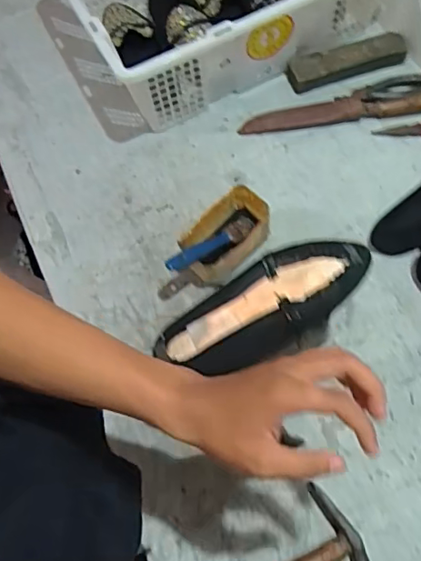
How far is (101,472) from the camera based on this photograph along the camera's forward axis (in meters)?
0.567

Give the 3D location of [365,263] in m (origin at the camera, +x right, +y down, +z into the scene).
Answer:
(0.155, -0.018, 0.537)

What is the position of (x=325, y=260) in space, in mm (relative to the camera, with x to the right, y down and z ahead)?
(115, -21, 539)

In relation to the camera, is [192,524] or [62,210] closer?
[192,524]

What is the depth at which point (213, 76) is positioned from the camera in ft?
2.623

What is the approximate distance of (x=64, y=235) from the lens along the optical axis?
0.786 m

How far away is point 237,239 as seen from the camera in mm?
729

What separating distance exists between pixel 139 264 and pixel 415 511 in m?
0.459

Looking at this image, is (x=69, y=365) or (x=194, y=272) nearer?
(x=69, y=365)

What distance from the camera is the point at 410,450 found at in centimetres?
64.9

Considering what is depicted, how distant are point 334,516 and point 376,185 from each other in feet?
1.448

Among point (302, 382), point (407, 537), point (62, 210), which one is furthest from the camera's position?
point (62, 210)

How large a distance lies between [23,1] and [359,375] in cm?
97.5

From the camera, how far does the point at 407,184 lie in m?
0.765

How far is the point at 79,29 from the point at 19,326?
694 mm

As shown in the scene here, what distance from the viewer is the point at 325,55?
2.743 ft

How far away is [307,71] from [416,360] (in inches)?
18.79

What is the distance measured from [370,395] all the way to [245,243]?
338 mm

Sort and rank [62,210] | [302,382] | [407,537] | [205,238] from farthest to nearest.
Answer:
1. [62,210]
2. [205,238]
3. [407,537]
4. [302,382]

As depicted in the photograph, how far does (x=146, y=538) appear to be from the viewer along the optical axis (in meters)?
0.637

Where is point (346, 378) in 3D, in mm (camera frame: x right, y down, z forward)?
(102, 72, 408)

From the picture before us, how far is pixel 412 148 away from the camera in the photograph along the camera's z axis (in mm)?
798

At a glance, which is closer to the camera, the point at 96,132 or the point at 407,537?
the point at 407,537
